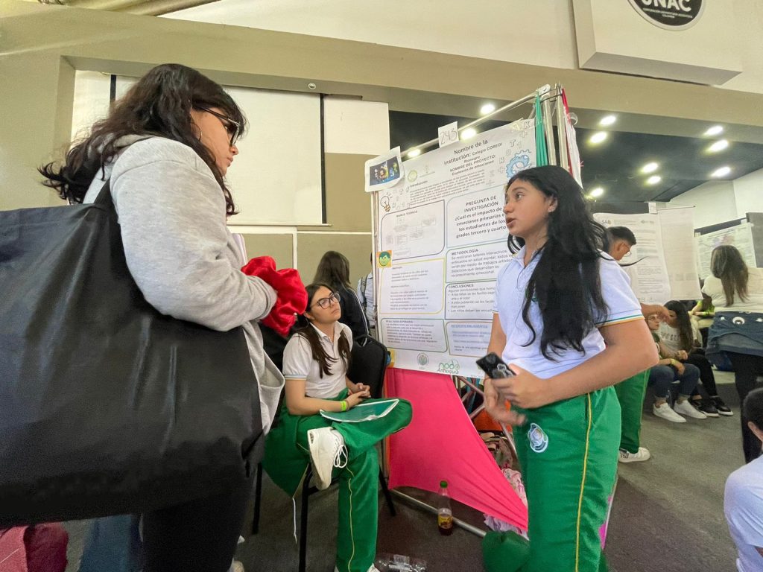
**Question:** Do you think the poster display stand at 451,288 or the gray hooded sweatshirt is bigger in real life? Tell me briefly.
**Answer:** In real life, the poster display stand.

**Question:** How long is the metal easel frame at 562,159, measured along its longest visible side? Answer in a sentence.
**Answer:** I'd say 162 centimeters.

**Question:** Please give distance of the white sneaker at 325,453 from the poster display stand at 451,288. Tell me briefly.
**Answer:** Roughly 87 centimeters.

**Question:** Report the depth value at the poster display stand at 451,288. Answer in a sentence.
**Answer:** I'd say 190 centimeters.

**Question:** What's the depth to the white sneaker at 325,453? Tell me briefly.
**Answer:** 158 centimeters.

